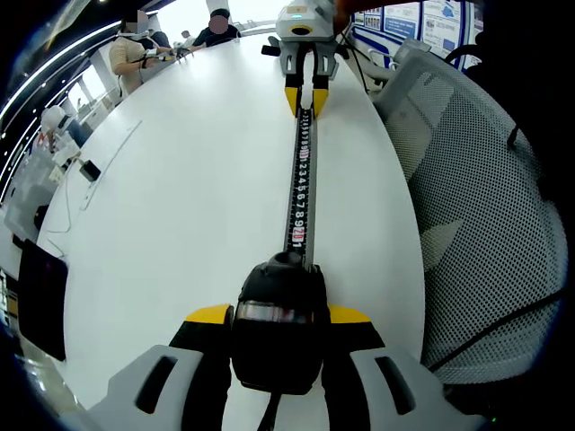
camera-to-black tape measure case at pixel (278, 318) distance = 7 centimetres
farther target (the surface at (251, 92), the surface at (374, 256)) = the surface at (251, 92)
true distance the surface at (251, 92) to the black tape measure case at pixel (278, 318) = 43 centimetres
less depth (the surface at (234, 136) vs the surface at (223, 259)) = the surface at (223, 259)
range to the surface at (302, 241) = 18 centimetres
